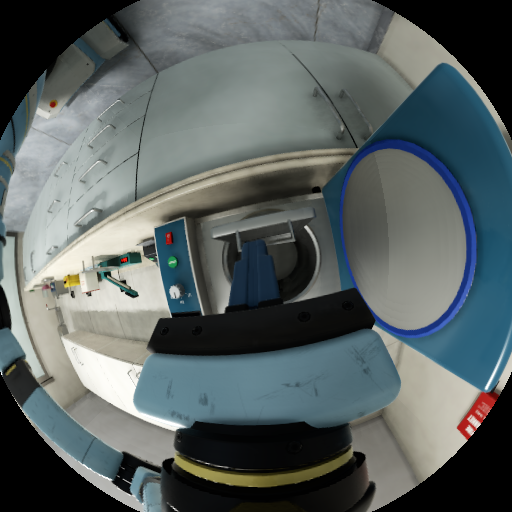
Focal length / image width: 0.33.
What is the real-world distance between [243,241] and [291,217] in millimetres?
282

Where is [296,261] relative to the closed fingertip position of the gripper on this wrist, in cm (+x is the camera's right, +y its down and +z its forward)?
(16.8, 2.4, 53.7)

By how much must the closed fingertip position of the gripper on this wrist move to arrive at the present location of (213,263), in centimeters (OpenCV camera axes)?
(-10.3, 2.0, 24.5)

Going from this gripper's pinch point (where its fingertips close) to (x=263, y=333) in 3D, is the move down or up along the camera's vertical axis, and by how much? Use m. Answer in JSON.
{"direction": "down", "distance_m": 0.029}

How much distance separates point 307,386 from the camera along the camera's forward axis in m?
0.036

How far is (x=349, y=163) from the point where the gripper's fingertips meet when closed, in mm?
191

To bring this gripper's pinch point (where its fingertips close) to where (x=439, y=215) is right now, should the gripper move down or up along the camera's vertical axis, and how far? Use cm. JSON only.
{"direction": "up", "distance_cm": 3.1}

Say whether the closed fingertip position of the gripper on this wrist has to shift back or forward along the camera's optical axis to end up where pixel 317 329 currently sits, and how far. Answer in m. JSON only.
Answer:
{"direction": "back", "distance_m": 0.102}

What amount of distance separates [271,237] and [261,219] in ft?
0.942

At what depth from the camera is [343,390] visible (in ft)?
0.102

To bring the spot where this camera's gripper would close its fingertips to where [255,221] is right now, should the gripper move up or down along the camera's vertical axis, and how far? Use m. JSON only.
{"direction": "up", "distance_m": 0.044}

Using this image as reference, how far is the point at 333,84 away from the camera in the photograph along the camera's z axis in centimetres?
27.7

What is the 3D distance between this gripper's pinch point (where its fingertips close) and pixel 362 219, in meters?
0.160

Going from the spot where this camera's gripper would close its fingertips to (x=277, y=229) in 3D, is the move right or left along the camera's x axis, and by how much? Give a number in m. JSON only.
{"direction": "right", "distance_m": 0.048}

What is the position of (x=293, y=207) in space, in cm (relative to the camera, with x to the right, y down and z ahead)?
(8.7, -11.3, 37.7)

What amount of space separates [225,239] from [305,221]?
0.144m

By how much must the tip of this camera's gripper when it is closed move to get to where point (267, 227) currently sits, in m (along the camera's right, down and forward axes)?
(0.021, -0.053, 0.166)

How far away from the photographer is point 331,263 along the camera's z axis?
0.370 metres

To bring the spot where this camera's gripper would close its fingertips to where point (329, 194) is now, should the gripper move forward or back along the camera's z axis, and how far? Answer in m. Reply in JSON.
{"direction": "forward", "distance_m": 0.131}

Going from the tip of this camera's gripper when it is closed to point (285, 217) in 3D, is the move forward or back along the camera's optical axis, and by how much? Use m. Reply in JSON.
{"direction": "forward", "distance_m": 0.062}
